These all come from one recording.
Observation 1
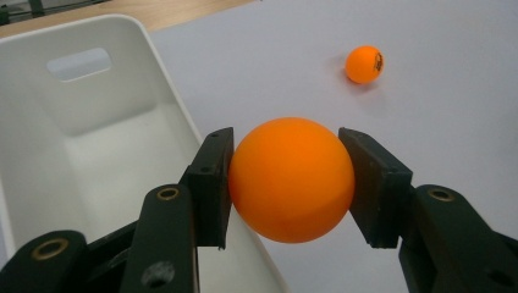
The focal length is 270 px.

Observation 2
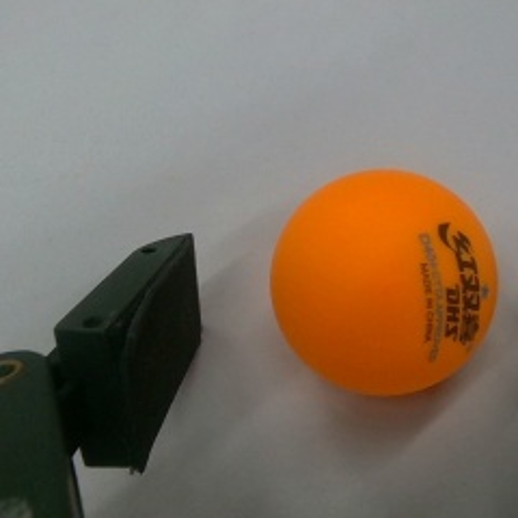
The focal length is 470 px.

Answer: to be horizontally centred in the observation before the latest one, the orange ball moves left.
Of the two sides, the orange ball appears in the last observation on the right.
